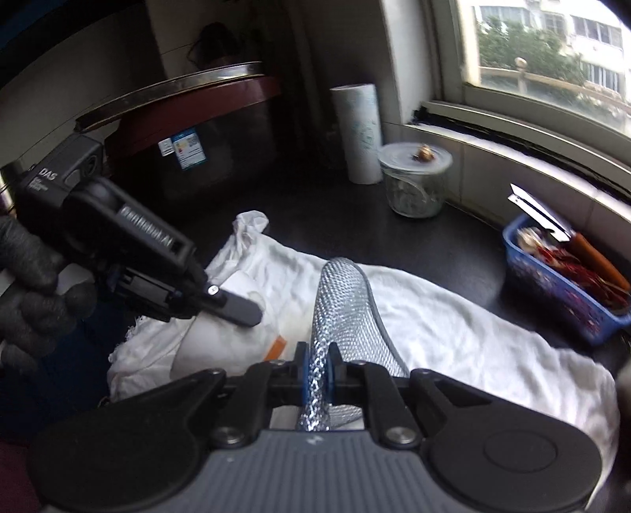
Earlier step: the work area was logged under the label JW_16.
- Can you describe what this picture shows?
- A black gripper holds a silvery mesh cloth over a white cloth on a dark counter by a window, with a paper roll, a lidded clear jar and a small basket nearby.
- Work out how far the dark red appliance at 189,130 is from the camera's viewpoint. Use cm. Format: JSON
- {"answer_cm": 41.4}
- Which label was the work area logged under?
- The work area was logged under the label JW_16.
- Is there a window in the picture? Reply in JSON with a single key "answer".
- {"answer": "yes"}
- I'd like the distance from the camera to the spot at 276,256. Use cm. Format: JSON
- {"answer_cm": 38.5}
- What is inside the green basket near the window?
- The basket is blue; it holds an orange-handled tool and some reddish items.
